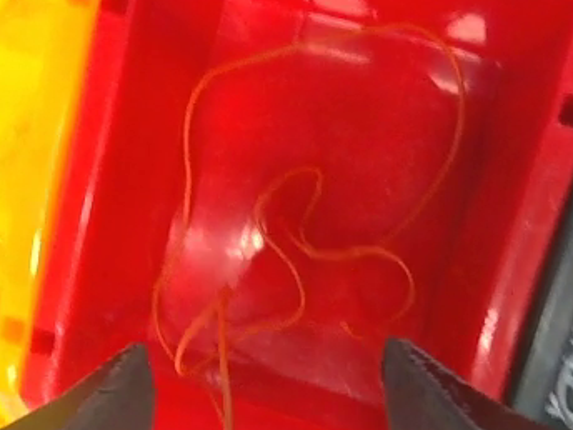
Query: How far does the camera sit from the surface at (37,384)? Reply in plain English.
Result: The camera is 16.8 cm from the surface at (37,384).
Query: From where this photo was taken, how far away is the surface at (94,90)? Reply in plain English.
Result: 16.3 cm.
Query: how far is the surface at (175,154) from the surface at (179,285) in real life
Reply in plain English.
Result: The distance is about 5.0 cm.
